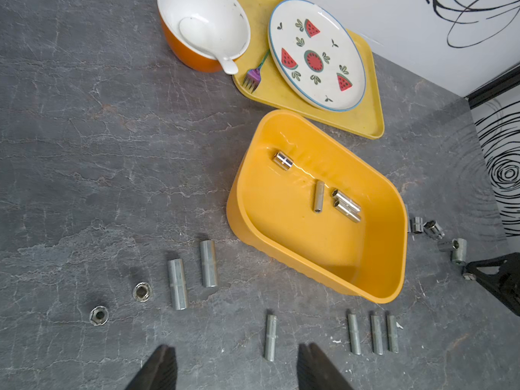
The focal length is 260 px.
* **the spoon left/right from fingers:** 5.4 centimetres to the left
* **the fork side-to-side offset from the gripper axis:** 2.4 centimetres to the right
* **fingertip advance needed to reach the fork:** 35.8 centimetres
